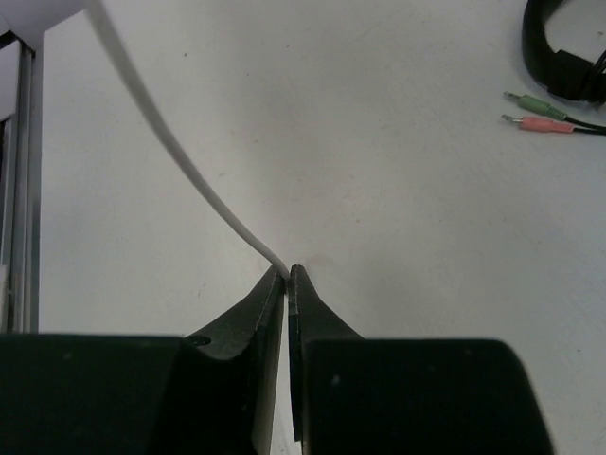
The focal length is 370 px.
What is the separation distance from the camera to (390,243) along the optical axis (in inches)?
10.46

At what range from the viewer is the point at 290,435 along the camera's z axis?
0.073 m

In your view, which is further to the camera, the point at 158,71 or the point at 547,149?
the point at 158,71

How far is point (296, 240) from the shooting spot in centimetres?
28.9

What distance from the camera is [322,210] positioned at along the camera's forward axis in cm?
29.4

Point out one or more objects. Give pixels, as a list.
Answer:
- white cable [180,156]

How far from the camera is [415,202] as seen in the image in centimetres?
27.4

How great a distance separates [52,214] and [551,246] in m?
0.451

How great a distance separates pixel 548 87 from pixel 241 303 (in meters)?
0.289

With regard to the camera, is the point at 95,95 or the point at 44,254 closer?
the point at 44,254

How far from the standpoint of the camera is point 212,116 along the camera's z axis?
0.381 meters

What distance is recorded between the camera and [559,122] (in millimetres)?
262

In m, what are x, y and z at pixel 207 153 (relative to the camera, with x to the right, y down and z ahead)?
(-0.093, -0.078, 0.360)

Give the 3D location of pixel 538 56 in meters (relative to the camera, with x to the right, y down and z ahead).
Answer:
(0.172, -0.129, 0.268)

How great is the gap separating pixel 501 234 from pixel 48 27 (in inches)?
29.47

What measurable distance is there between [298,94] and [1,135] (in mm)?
424

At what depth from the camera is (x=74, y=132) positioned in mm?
443

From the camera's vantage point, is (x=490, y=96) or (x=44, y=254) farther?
(x=44, y=254)
